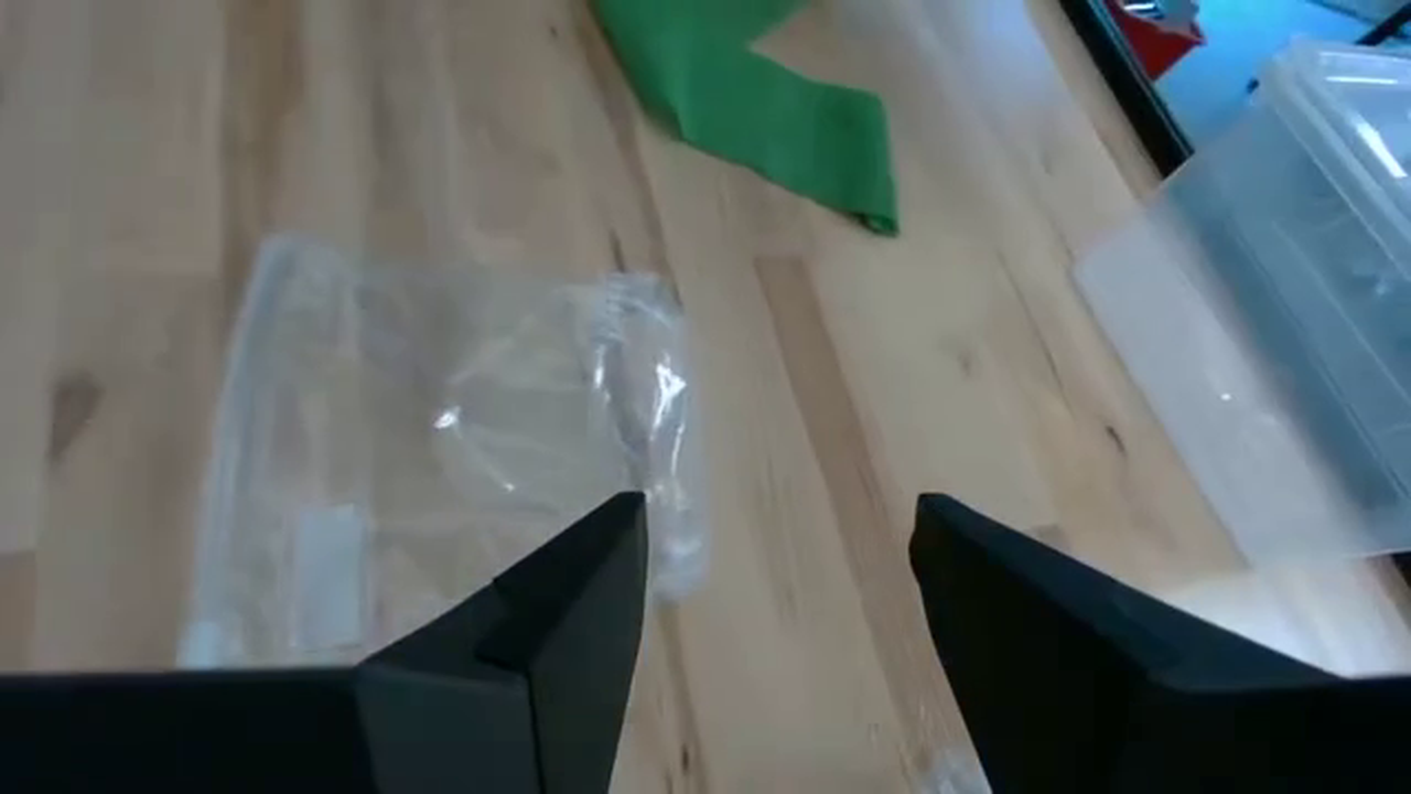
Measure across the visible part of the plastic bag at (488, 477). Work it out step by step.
True size ≈ 16.3 cm
Edges: (214, 448), (690, 500)
Size in the image = √((690 − 214)² + (500 − 448)²) = 479 px
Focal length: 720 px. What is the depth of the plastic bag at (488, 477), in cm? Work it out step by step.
Depth = focal length × true size / size in the image = 720 × 16.3 / 479 = 24.5 cm
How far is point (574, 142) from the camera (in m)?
0.34
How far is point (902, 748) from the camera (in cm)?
27.0
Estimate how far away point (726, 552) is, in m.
0.28
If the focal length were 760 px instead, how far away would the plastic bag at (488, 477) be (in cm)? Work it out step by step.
Depth = focal length × true size / size in the image = 760 × 16.3 / 479 = 25.9 cm
